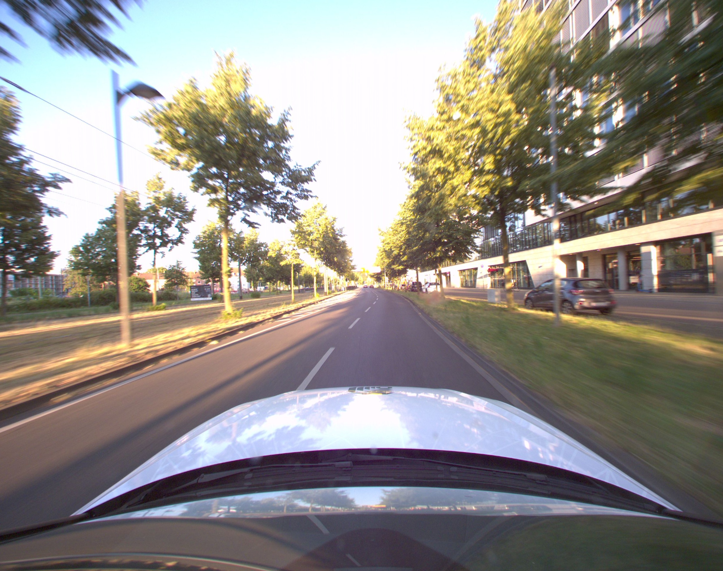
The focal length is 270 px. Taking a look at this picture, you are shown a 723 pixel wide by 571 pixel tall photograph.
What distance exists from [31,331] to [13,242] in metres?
20.6

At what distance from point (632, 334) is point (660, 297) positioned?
13210 mm

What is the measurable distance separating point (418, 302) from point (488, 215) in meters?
6.67

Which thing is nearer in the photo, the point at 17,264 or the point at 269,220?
the point at 269,220

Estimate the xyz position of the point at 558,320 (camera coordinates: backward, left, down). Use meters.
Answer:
(-7.29, -5.17, 0.98)

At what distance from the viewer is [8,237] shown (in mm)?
21917

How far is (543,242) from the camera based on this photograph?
1180 inches

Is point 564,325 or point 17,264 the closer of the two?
point 564,325

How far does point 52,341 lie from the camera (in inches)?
314

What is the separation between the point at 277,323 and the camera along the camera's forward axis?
10727 mm

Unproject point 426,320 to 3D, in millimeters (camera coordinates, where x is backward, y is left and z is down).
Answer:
(-10711, -2357, 1441)

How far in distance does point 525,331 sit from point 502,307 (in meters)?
3.58

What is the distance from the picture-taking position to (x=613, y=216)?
69.8 ft

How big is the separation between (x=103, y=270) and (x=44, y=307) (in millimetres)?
11097

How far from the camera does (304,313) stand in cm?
1436

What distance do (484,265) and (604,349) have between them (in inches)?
1638

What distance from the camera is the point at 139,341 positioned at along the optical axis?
670 cm

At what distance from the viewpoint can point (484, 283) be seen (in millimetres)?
43567

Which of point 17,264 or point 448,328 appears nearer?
point 448,328

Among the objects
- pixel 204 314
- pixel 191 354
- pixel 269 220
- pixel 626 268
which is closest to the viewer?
pixel 191 354

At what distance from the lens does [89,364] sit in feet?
15.6

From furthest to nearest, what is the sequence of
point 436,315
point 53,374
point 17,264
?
point 17,264, point 436,315, point 53,374

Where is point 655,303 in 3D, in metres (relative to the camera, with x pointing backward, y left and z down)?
(-12.56, -13.41, 0.89)
